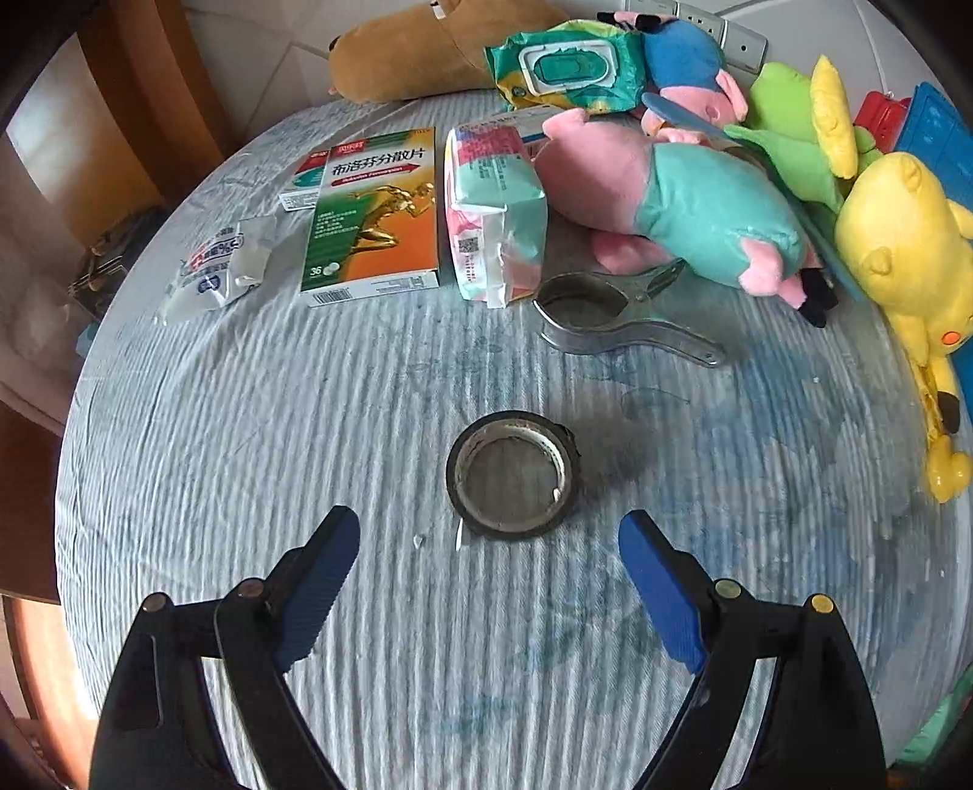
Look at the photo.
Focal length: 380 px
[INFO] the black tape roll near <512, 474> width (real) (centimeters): 5.5
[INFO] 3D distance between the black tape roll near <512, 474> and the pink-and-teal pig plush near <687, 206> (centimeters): 16.6
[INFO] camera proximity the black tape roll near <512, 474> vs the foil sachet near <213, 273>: black tape roll
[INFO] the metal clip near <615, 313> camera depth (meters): 0.187
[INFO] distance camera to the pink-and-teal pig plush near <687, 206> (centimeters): 15.3
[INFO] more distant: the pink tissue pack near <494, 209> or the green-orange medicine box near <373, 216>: green-orange medicine box
